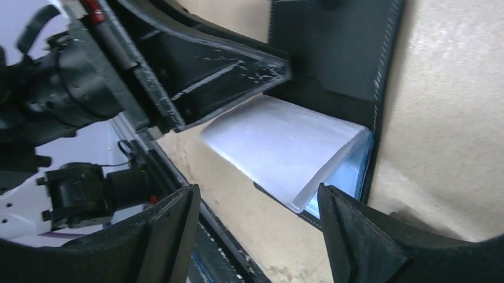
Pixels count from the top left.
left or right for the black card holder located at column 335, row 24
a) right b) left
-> a
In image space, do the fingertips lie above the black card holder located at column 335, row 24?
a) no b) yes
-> a
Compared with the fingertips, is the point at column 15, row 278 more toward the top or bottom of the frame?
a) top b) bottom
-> b
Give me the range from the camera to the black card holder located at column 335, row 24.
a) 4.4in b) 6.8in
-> b
